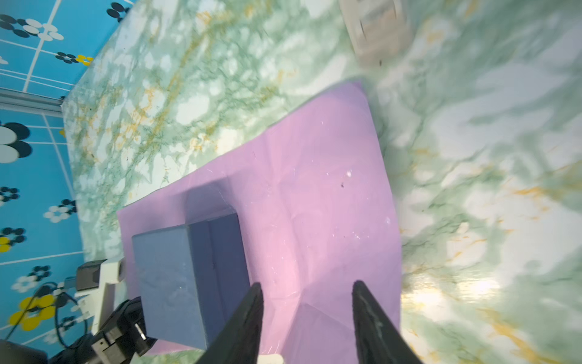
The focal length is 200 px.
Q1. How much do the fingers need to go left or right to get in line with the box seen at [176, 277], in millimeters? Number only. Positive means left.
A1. 152

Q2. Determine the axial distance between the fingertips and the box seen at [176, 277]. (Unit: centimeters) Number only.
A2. 10.1

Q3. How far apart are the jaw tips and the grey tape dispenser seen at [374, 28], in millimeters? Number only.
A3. 183

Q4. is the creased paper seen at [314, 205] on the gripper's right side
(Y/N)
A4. Y

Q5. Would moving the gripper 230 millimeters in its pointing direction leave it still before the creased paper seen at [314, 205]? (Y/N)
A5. N

